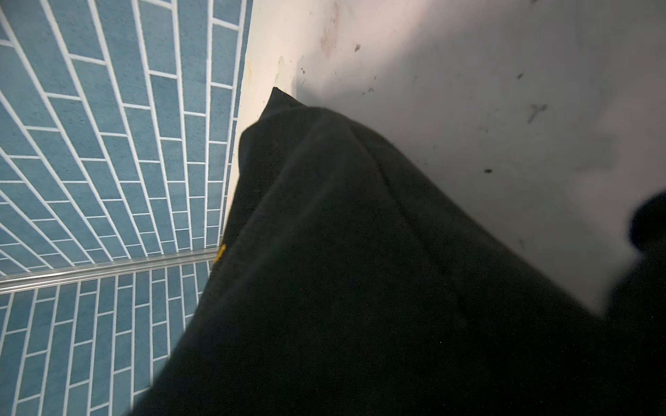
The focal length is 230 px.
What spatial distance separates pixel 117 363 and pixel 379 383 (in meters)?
0.877

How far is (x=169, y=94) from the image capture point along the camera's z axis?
1.261ft

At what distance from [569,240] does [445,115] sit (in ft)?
0.191

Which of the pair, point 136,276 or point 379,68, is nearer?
point 379,68

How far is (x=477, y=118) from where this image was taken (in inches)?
3.42

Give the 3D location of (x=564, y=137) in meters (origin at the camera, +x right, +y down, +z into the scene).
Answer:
(0.066, -0.021, 0.068)

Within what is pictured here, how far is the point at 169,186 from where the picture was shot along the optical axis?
1.780 feet

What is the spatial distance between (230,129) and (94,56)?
200 millimetres

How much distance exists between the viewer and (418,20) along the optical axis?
4.12 inches

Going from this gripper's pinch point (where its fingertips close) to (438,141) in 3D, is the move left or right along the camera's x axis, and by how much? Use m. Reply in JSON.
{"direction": "right", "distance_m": 0.044}

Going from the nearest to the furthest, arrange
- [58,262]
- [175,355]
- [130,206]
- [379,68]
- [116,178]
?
[175,355] < [379,68] < [116,178] < [130,206] < [58,262]

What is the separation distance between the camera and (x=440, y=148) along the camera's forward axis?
0.330ft

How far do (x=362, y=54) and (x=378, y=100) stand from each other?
31 mm

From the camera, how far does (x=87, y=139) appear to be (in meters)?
0.396

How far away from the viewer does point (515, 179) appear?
0.078m

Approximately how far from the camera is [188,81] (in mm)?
379

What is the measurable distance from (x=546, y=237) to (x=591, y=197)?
1.5 cm

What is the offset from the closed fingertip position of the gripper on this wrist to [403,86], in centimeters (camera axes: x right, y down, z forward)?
(3.2, -10.9, 1.9)

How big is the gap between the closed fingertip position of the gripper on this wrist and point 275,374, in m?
0.049

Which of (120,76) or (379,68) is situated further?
(120,76)

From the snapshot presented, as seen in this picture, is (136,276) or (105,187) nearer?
(105,187)

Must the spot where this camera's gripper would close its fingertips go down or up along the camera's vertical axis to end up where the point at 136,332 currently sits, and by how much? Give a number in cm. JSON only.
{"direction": "down", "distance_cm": 26.0}

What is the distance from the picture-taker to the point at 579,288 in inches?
2.64

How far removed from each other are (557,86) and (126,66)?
48.1cm

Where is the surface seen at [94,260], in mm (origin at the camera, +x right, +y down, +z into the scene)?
(-689, 120, 667)

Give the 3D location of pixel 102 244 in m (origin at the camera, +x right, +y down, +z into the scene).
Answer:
(-0.624, 0.072, 0.625)

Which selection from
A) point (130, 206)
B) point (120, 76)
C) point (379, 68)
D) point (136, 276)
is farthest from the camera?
point (136, 276)
